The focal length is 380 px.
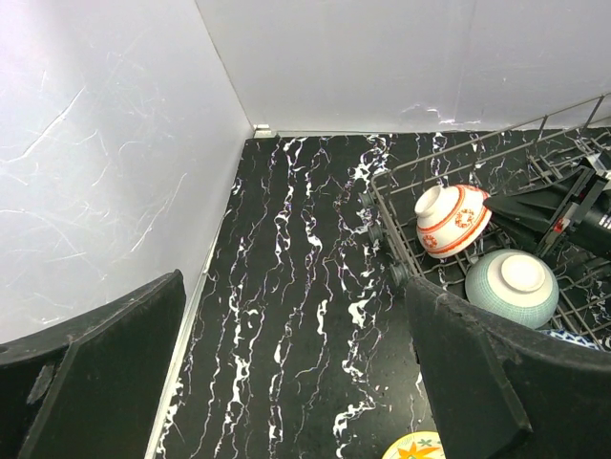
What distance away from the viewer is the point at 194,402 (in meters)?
0.533

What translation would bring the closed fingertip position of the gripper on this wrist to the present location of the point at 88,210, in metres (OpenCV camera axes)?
(-0.243, -0.044, 0.284)

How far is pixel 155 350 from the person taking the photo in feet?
0.390

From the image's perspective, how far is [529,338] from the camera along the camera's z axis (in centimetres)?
8.3

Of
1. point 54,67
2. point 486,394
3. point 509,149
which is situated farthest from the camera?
point 509,149

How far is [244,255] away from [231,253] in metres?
0.025

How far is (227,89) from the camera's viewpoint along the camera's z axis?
27.20 inches

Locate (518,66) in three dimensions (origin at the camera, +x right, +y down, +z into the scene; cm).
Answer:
(33.4, -25.1, 56.1)

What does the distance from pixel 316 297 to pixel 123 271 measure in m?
0.276

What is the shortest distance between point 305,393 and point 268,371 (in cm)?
6.2

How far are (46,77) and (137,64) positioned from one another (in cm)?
13.4

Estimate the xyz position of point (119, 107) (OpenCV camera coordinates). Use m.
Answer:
(-0.220, -0.153, 0.457)

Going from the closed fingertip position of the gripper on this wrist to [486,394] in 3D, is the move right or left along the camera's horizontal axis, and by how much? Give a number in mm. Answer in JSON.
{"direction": "right", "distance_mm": 44}

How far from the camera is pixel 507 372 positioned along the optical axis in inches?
2.96

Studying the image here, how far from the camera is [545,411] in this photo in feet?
0.209

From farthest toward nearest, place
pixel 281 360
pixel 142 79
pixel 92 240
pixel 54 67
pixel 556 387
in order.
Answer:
1. pixel 281 360
2. pixel 142 79
3. pixel 92 240
4. pixel 54 67
5. pixel 556 387

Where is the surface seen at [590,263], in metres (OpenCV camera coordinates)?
(0.401, 0.043, 0.508)

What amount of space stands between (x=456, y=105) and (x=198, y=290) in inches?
21.32

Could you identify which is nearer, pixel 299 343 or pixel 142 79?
pixel 142 79

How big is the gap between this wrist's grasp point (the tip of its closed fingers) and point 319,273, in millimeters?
445

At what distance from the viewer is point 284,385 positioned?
1.698ft

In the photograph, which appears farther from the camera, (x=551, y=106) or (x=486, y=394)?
(x=551, y=106)

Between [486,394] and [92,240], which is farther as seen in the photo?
[92,240]

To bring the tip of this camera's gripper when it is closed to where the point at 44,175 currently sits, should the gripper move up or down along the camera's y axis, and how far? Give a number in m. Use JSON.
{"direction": "up", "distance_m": 0.077}

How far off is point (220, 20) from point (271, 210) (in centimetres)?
32.0

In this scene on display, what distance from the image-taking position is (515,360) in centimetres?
7.3

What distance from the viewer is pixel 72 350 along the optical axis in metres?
0.076
